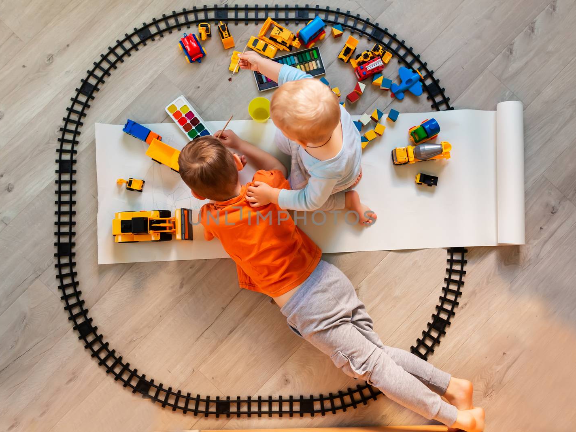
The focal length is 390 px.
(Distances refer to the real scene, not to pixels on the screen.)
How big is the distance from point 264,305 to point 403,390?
0.42 m

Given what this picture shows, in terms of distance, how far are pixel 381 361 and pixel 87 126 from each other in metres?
1.03

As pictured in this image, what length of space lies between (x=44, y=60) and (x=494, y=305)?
1475mm

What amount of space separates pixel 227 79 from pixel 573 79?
1001 mm

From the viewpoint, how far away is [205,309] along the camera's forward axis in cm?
111

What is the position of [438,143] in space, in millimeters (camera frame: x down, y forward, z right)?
(-207, 1108, 427)

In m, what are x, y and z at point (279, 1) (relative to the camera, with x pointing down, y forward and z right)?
(-0.62, 1.12, -0.02)

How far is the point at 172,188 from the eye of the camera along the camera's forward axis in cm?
109

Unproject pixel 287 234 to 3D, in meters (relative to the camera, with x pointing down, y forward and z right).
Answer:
(0.05, 0.97, 0.00)

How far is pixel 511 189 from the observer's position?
108 centimetres

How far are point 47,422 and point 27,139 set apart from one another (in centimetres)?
81

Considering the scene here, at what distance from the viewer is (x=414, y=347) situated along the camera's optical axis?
1.10 m

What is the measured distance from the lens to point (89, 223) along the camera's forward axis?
1.10 meters

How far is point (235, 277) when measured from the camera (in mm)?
1108

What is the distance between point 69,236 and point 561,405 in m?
1.47

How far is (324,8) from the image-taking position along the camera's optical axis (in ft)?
3.65

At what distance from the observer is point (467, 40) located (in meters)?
1.13

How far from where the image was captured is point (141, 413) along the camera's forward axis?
42.7 inches
